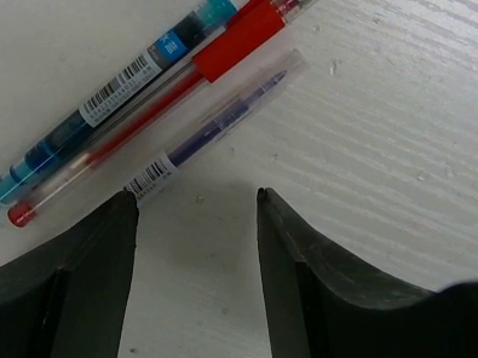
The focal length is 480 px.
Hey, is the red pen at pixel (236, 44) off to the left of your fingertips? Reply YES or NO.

NO

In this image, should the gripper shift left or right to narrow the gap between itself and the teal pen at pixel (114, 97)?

left

